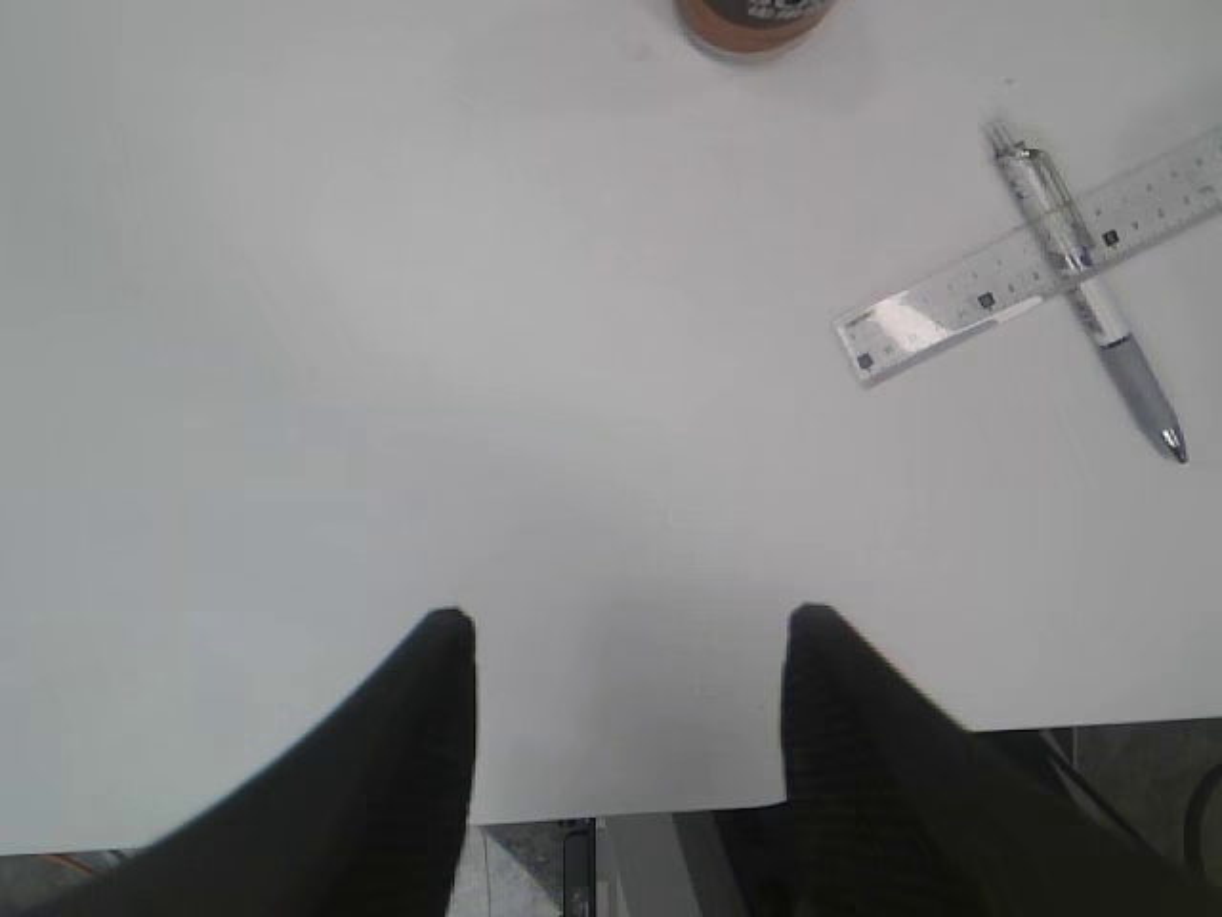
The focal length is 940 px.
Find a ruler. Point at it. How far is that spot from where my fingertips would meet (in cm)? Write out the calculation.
Where the fingertips would meet: pixel (630, 676), depth ~ 12.0 cm
Ruler: pixel (1159, 199), depth ~ 36.1 cm
Forward = object depth - fingertip depth = 36.1 - 12.0 = 24.1 cm
Right of the fingertips ~ 20.6 cm
Down from the fingertips ~ -11.9 cm
Total distance = sqrt(forward**2 + right**2 + down**2) = sqrt(24.1**2 + 20.6**2 + (-11.9)**2) = 33.9 cm
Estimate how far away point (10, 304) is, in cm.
33.6
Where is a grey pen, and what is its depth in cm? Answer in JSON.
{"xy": [1045, 201], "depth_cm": 35.2}
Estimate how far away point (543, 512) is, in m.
0.35
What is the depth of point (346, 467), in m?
0.35
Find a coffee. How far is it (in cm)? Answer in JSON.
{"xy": [739, 27], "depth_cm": 31.4}
